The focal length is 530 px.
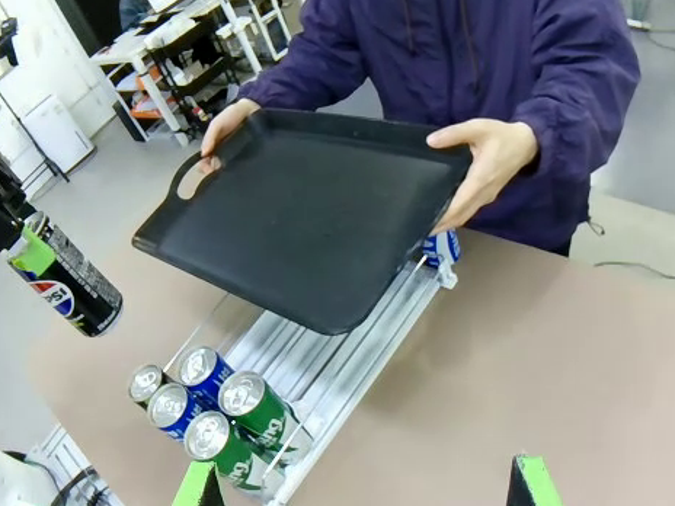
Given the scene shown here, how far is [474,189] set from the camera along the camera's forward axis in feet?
1.52

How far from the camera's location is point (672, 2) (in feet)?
8.19

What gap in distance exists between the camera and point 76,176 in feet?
11.73

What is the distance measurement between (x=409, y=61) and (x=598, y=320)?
0.40 meters

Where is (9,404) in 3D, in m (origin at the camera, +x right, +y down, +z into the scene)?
(-1.554, 0.667, 2.093)

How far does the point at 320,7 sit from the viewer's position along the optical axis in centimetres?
71.8

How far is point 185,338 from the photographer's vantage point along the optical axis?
898 millimetres

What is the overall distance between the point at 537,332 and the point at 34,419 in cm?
211.7

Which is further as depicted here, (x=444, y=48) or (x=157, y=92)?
(x=157, y=92)

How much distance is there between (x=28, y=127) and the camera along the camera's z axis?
3274 millimetres

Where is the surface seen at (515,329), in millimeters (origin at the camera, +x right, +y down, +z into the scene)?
(214, 90, 610)

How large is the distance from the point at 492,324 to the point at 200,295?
0.56 metres

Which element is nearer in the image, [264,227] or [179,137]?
[264,227]

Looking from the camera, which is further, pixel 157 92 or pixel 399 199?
pixel 157 92

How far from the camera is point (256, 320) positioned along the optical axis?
85.1cm

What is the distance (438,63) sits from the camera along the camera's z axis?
25.41 inches

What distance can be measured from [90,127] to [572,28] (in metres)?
4.01
